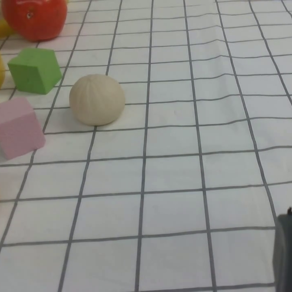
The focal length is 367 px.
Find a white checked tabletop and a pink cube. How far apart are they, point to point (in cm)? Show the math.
White checked tabletop: at (281, 81), depth ≈ 39.1 cm
Pink cube: at (16, 127), depth ≈ 30.5 cm
Difference in the image plane ≈ 24.8 cm
Depth difference = 39.1 - 30.5 = 8.6 cm
Distance = √(difference in the image plane² + depth difference²) = √(24.8² + 8.6²) = 26.2 cm
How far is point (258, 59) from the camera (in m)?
0.426
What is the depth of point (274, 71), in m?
0.405
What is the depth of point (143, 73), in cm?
41.6
